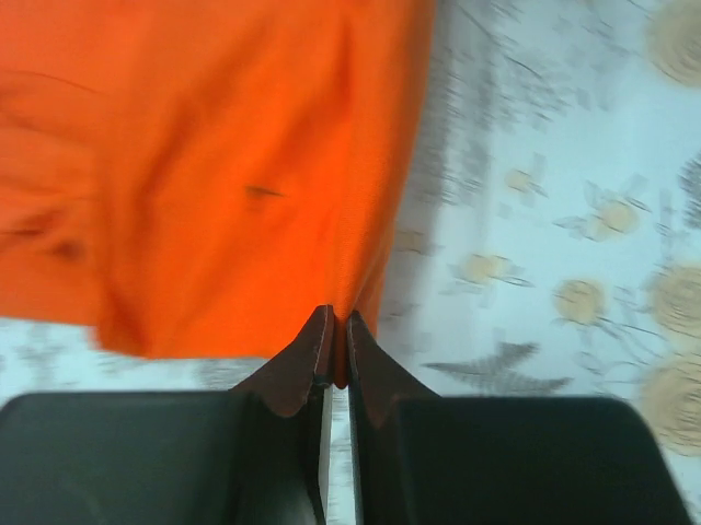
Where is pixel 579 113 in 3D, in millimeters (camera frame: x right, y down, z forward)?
(102, -66, 182)

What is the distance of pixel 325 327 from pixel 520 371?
108 millimetres

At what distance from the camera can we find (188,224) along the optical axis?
0.22m

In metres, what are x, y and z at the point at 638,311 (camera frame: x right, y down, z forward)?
(0.121, 0.018, 0.174)

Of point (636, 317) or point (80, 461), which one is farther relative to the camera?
point (636, 317)

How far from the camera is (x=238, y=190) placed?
212 millimetres

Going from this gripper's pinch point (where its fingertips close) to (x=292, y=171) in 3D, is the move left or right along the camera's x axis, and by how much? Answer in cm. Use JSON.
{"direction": "left", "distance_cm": 2.2}

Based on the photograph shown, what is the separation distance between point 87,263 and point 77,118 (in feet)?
0.27

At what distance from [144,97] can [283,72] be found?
7.9cm

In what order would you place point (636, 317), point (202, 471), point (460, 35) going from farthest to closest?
1. point (460, 35)
2. point (636, 317)
3. point (202, 471)

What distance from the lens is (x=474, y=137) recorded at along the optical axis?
19.4cm

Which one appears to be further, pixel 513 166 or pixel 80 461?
pixel 513 166

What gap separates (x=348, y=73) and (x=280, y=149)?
0.152 feet

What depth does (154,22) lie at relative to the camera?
0.23m

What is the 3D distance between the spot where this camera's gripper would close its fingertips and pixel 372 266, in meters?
0.02

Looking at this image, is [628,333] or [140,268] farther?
[140,268]

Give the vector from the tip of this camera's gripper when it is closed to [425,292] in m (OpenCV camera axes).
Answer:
(0.040, -0.006, 0.049)

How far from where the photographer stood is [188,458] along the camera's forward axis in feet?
0.10

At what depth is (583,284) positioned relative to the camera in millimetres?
180

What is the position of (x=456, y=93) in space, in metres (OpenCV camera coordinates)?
(0.053, -0.080, 0.197)

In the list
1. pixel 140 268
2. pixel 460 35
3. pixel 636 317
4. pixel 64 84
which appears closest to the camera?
pixel 636 317

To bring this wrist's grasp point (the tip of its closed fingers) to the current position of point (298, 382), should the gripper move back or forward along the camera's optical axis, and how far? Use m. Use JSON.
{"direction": "back", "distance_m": 0.066}

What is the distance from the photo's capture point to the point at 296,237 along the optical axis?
20.2 cm

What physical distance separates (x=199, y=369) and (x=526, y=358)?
6.43 inches

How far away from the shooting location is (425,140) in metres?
0.20

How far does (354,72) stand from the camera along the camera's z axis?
0.18 m

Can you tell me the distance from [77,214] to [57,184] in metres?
0.02
